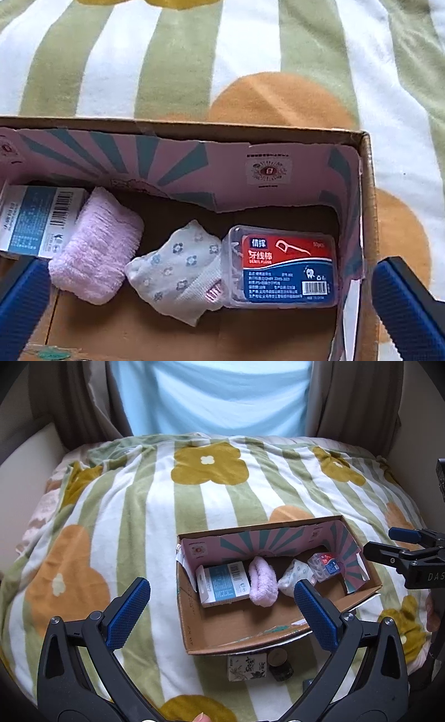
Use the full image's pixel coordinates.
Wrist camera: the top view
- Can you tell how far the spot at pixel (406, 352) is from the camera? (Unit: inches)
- The depth is 3.4 in.
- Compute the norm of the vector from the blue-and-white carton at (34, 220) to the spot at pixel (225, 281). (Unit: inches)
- Around 6.6 in.
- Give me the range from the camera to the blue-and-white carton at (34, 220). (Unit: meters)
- 0.291 m.
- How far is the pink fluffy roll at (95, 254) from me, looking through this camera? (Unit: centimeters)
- About 25.5 cm from the camera.
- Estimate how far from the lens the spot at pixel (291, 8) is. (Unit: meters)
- 0.394 m from the camera.
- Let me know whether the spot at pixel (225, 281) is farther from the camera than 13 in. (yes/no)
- No.
